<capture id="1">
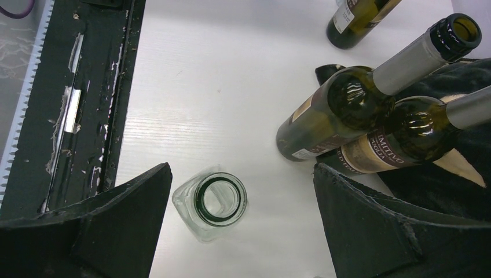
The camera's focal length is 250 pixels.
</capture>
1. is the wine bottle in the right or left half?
Right.
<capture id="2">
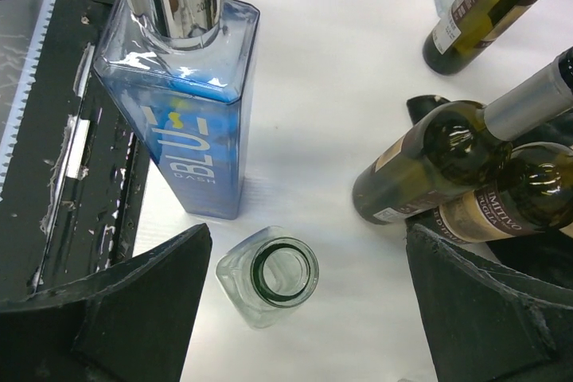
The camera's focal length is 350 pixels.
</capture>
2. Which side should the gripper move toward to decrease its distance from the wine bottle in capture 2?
Right.
